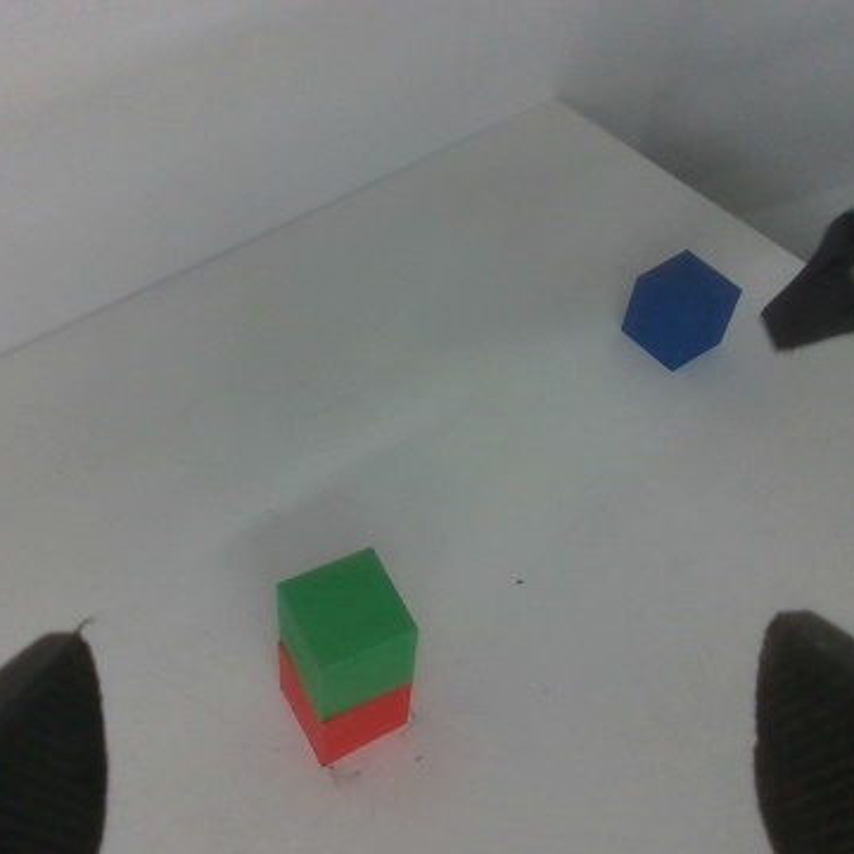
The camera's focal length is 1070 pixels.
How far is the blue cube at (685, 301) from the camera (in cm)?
69.3
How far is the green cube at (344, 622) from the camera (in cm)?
51.6
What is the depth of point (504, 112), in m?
0.90
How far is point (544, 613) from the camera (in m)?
0.61
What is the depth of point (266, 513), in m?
0.65
